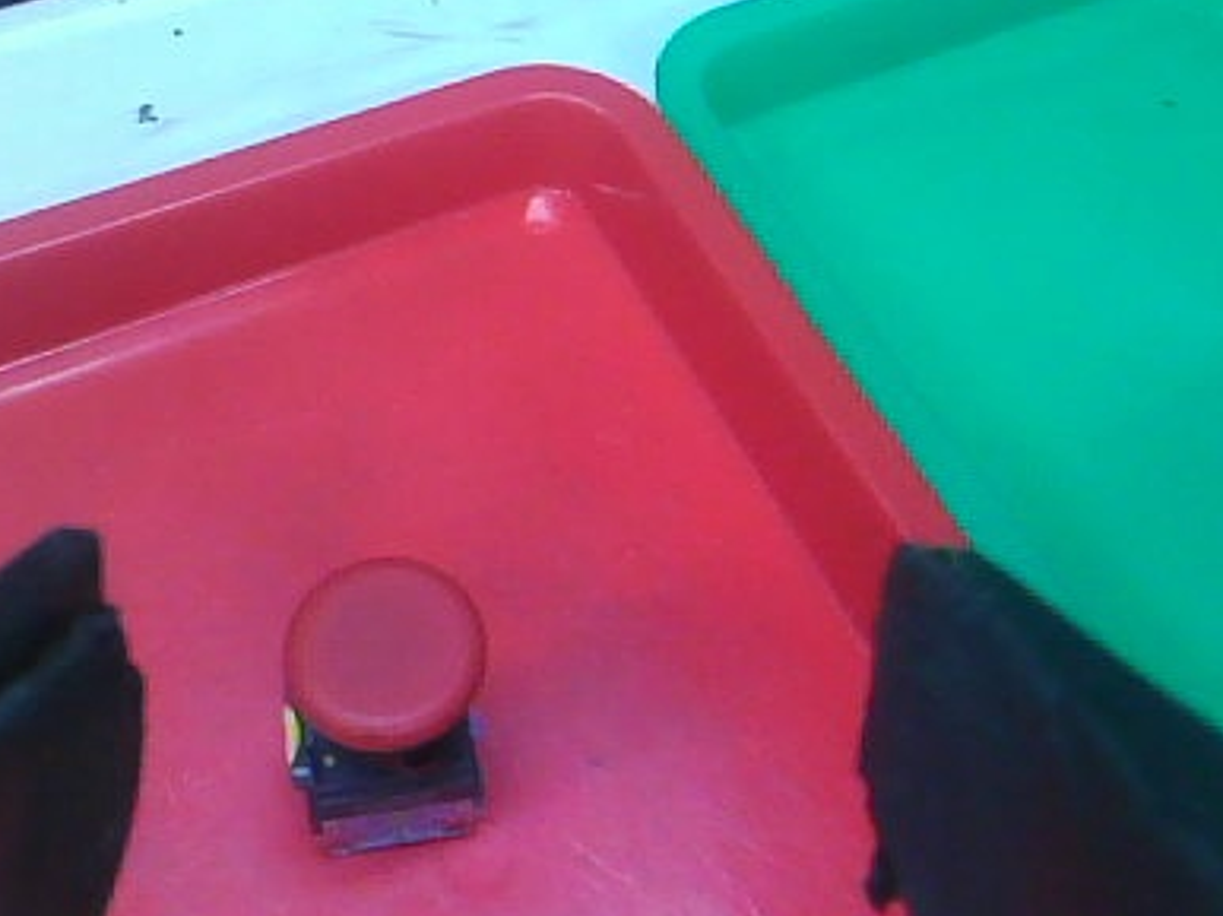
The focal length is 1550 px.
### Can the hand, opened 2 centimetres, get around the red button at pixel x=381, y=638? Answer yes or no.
No.

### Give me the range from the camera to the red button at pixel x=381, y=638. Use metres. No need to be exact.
Along the camera's viewing axis, the red button at pixel x=381, y=638 is 0.29 metres out.

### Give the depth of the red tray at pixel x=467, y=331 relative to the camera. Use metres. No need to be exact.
The estimated depth of the red tray at pixel x=467, y=331 from the camera is 0.43 metres.

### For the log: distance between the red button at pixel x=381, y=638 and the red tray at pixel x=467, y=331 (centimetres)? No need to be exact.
The red button at pixel x=381, y=638 and the red tray at pixel x=467, y=331 are 15 centimetres apart.

